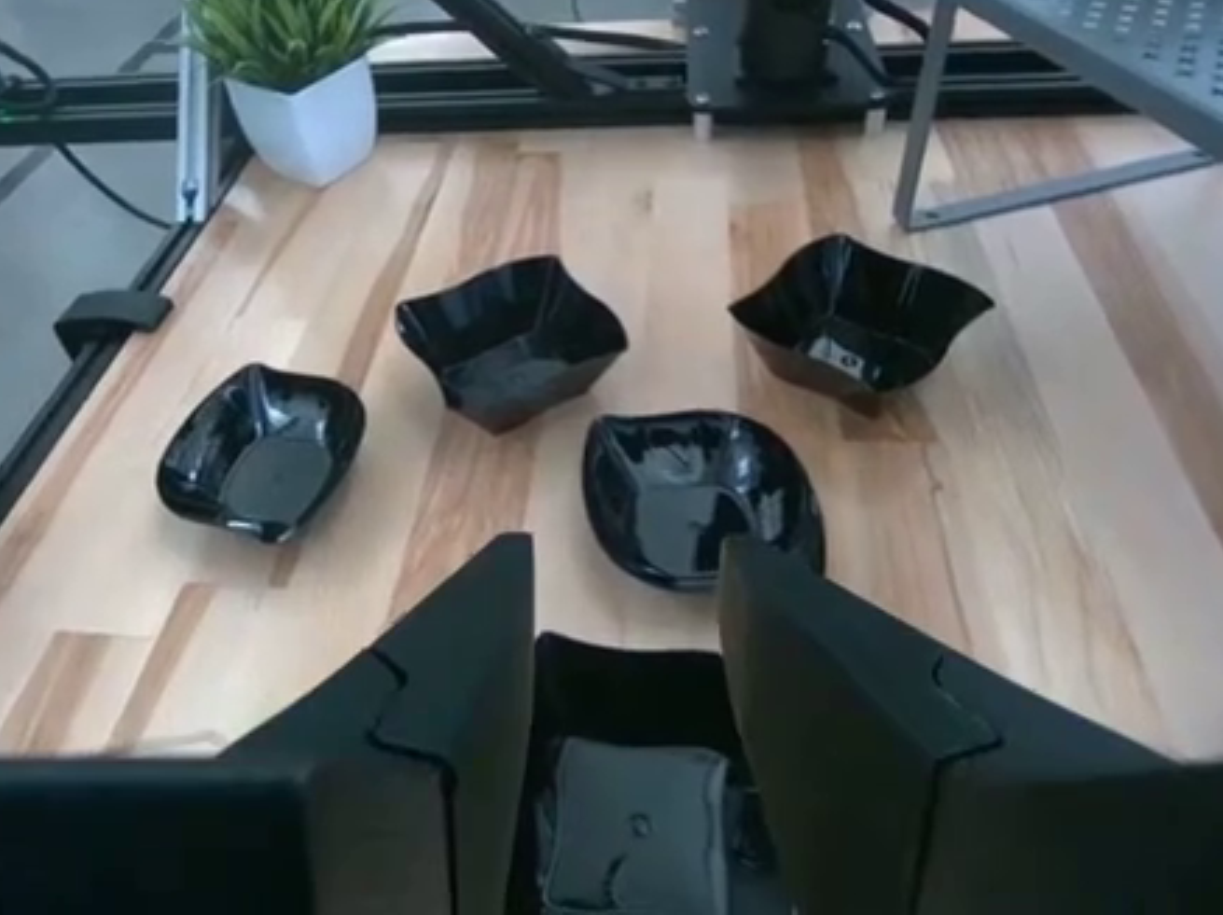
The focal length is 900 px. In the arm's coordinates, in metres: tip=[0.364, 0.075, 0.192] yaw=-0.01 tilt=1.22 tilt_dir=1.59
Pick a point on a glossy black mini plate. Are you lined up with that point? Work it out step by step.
Glossy black mini plate: pixel (513, 337)
Where the gripper would land if lowered straight down: below the image
Offset right in the image ≈ -0.040 m
Offset up in the image ≈ 0.286 m
Image right, in the arm's axes = (cos(yaw), sin(yaw)) = (cos(-0.01), sin(-0.01)) = (1.000, -0.010)
Image up, in the arm's axes = (-sin(yaw), cos(yaw)) = (0.010, 1.000)
Move = offset right × image right + offset up × image up = -0.040 × (1.000, -0.010) + 0.286 × (0.010, 1.000) = (-0.037, 0.286) m
Goal = tip + move = (0.364, 0.075) + (-0.037, 0.286) = (0.327, 0.361) m
Distance to move = √((-0.037)² + 0.286²) = 0.288 m
Lined up (within 0.02 m)? 0.288 ≥ 0.02, so no
